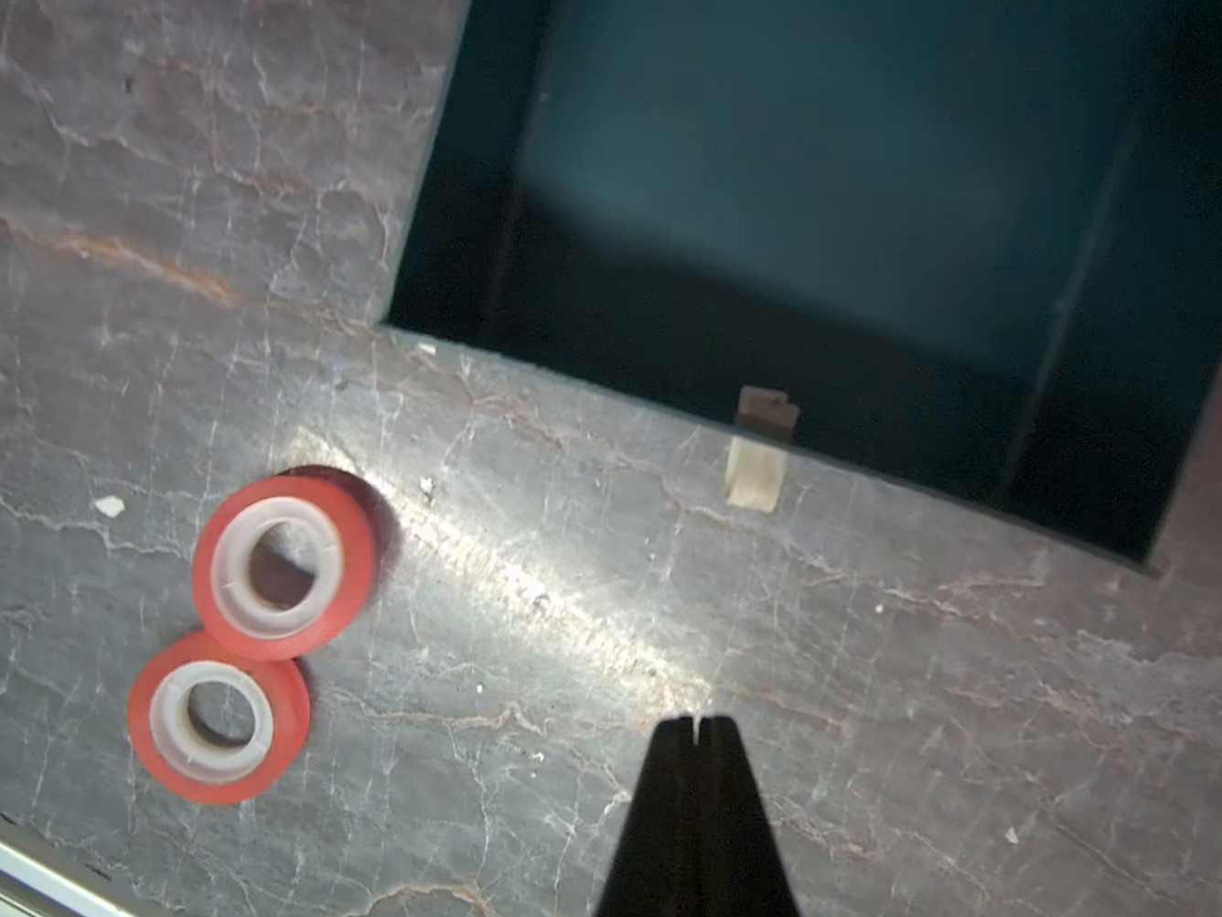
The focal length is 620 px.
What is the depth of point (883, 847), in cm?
22.1
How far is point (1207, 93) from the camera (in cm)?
16.3
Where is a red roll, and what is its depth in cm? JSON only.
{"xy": [211, 772], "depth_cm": 20.5}
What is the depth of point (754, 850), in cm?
6.9
